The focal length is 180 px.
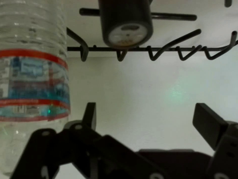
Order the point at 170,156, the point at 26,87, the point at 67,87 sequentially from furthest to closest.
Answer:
1. the point at 67,87
2. the point at 26,87
3. the point at 170,156

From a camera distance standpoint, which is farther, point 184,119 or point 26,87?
point 184,119

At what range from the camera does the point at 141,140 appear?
0.333 metres

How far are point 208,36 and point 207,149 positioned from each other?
0.681ft

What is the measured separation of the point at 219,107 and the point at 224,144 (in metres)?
0.329

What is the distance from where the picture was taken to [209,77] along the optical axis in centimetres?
39.6

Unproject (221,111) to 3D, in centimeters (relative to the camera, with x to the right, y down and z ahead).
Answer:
(21.0, 4.5, 38.3)

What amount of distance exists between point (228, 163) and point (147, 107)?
27.1cm

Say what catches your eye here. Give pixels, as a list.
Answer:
- clear water bottle (24, 84)

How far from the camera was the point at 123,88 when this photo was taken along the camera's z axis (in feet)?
1.135

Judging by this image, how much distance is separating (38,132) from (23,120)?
0.019 metres

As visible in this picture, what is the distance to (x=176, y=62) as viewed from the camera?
1.265ft

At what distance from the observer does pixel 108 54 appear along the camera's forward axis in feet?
1.094

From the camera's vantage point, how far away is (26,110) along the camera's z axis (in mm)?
115

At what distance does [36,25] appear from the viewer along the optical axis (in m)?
0.133

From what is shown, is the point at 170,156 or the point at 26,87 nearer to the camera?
the point at 170,156

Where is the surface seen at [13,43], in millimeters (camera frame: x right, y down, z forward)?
(-73, -32, 122)

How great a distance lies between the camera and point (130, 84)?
0.351 m
